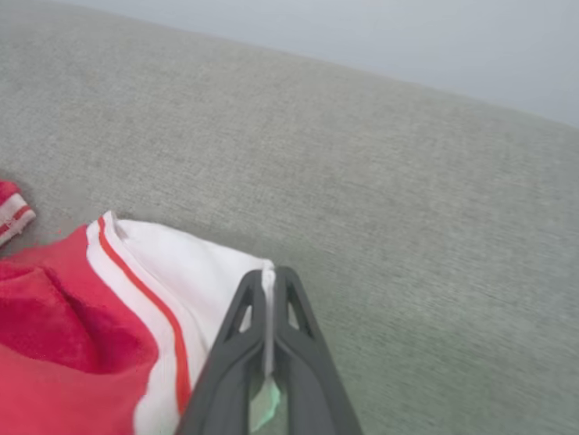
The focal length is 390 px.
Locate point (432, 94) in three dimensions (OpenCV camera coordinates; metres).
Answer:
(0.100, -0.087, 0.277)

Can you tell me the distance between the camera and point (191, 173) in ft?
0.755

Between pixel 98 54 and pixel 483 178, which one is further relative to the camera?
pixel 98 54

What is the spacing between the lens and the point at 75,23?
0.313m

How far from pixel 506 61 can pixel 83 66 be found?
0.382 meters

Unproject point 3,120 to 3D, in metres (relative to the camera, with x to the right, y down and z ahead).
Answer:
(-0.199, -0.068, 0.251)

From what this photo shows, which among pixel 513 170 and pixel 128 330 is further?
pixel 513 170

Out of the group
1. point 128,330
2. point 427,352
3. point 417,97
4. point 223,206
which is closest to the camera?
point 128,330

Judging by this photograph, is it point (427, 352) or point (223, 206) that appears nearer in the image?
point (427, 352)

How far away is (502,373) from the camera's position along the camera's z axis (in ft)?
0.603

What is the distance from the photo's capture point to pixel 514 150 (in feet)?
0.830

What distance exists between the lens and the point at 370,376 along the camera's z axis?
180 mm

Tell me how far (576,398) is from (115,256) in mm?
218

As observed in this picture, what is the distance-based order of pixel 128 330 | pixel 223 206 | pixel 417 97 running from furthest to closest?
pixel 417 97 → pixel 223 206 → pixel 128 330

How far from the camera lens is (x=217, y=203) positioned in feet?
0.723

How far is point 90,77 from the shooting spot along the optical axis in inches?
10.79

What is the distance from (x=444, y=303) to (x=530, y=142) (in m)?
0.134

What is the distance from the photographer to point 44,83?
27.0cm

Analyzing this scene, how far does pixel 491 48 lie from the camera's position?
376mm

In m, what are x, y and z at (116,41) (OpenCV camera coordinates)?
(-0.140, -0.142, 0.298)

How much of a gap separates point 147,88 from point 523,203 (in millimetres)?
254

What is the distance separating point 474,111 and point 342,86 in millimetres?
91

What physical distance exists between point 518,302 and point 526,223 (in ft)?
0.161
